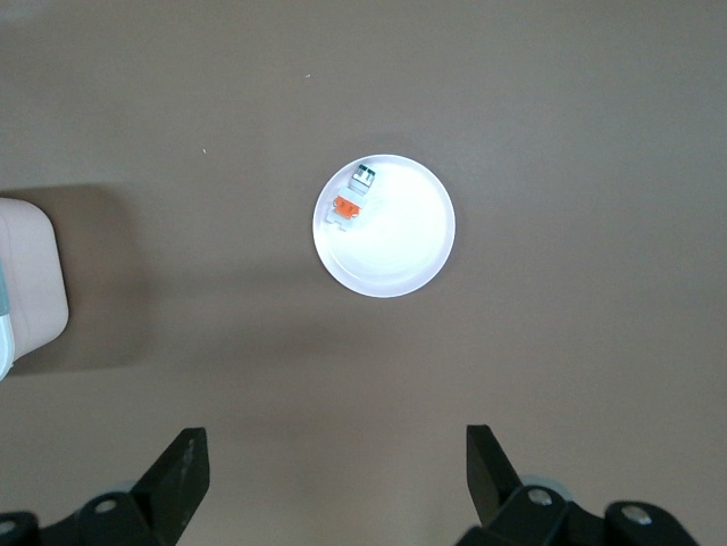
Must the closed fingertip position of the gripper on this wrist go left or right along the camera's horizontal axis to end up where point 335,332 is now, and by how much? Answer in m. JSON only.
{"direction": "left", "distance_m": 0.031}

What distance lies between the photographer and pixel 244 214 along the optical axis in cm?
59.0

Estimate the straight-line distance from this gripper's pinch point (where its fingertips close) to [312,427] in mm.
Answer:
494

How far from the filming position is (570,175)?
0.571 metres

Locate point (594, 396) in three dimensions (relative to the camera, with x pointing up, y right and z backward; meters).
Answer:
(-0.170, 0.320, -0.610)

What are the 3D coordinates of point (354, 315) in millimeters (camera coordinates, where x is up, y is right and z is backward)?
(-56, -15, -604)

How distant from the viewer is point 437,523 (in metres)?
0.643

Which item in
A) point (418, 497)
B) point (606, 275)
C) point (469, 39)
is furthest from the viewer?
point (418, 497)

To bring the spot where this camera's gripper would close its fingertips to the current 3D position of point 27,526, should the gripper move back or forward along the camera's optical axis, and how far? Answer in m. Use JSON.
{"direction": "back", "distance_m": 0.067}

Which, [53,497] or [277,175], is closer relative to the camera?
[277,175]

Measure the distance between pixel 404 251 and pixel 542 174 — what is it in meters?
0.205

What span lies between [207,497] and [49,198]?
18.86 inches

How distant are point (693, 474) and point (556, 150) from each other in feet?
1.644

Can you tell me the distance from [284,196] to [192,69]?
0.655 ft

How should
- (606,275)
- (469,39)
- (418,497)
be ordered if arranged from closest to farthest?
1. (469,39)
2. (606,275)
3. (418,497)

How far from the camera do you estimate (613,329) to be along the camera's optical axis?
597 mm

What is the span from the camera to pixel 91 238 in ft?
1.966

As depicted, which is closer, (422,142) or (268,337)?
(422,142)

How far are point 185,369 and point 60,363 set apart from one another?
183 millimetres

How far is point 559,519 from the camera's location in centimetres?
9.7

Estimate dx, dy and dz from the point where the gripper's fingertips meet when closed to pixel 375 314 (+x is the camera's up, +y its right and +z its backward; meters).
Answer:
(0.006, 0.023, -0.440)

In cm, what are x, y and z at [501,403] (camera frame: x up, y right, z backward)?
(-18.0, 19.0, -61.5)

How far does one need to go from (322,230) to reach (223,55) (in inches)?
10.15

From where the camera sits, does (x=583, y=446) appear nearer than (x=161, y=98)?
No

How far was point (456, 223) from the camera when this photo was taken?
23.00 inches

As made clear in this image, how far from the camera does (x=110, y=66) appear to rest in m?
0.568

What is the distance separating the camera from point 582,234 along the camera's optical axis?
0.581 m
